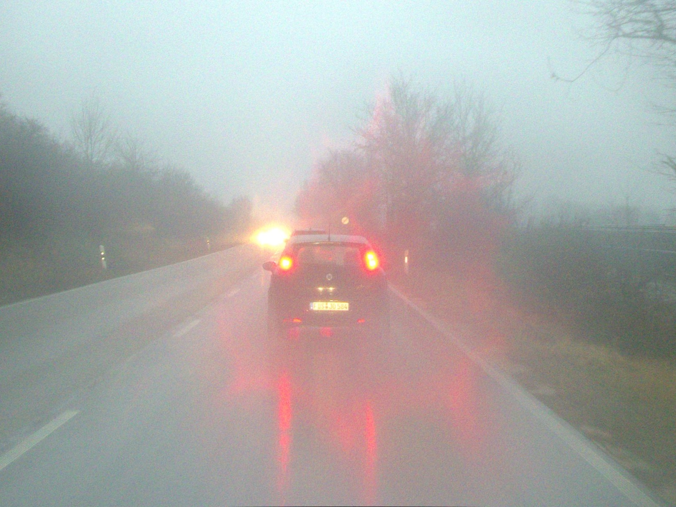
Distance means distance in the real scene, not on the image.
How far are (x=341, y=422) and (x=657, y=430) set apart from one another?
8056 millimetres

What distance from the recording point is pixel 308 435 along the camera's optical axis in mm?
18609

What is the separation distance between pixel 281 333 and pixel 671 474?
9.73 m

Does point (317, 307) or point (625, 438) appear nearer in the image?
point (625, 438)

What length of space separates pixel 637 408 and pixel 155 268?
113 feet

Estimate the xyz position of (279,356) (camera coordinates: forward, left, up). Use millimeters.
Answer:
(18548, 751, -1311)

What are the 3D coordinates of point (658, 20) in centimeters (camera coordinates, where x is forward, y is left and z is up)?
(2338, -518, 375)

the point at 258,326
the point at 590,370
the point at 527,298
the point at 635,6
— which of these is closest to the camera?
the point at 590,370

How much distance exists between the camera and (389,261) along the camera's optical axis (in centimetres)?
1882

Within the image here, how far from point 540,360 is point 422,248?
29142 mm

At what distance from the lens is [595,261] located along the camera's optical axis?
35375 mm

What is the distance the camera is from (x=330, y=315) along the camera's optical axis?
60.9ft

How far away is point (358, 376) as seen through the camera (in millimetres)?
18582

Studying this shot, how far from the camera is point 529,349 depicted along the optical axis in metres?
17.3

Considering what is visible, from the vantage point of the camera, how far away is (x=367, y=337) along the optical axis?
18.5 metres

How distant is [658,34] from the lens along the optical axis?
946 inches

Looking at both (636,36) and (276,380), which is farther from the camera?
(636,36)

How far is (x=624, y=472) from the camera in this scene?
946 centimetres

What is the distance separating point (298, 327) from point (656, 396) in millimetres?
6848

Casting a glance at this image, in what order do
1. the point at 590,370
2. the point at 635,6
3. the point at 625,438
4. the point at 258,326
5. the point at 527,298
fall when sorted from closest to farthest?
the point at 625,438 < the point at 590,370 < the point at 258,326 < the point at 635,6 < the point at 527,298

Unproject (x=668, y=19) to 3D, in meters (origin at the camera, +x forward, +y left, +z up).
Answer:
(23.31, -5.32, 3.74)

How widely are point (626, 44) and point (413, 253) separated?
22.5 meters

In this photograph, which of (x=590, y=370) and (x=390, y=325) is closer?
(x=590, y=370)
